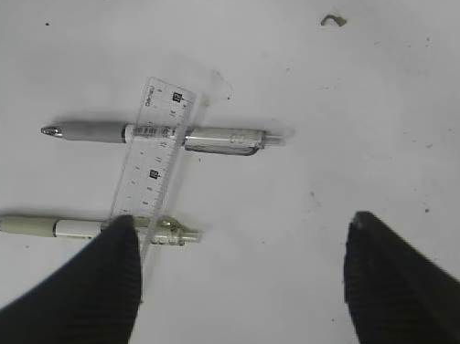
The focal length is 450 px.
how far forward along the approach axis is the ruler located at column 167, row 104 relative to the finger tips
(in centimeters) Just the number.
15.2
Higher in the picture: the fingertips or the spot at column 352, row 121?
The spot at column 352, row 121
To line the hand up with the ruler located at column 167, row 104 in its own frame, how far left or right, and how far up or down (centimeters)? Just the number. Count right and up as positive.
-4.0, -2.3
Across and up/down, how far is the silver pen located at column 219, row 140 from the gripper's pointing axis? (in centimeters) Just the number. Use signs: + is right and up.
-1.0, -3.9
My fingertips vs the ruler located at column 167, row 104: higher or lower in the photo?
Lower
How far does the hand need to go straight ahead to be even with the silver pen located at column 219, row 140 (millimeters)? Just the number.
136
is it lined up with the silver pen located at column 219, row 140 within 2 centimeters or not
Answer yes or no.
No
